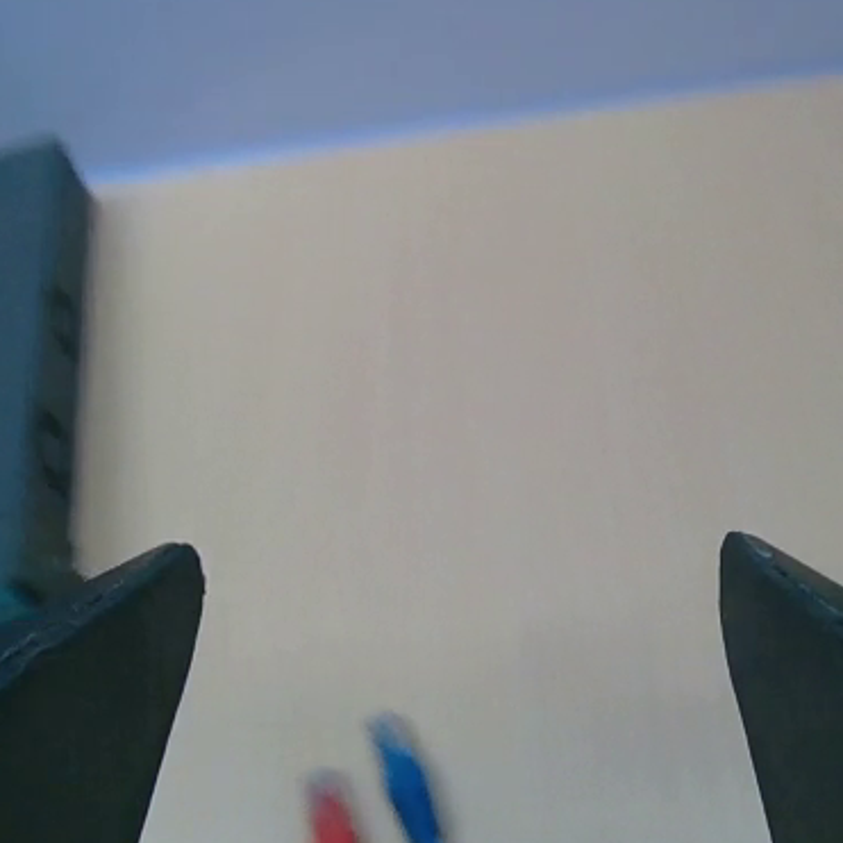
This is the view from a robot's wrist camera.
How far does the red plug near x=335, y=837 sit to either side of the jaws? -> 1.6 inches left
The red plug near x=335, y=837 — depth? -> 10.7 inches
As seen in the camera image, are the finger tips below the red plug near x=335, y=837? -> no
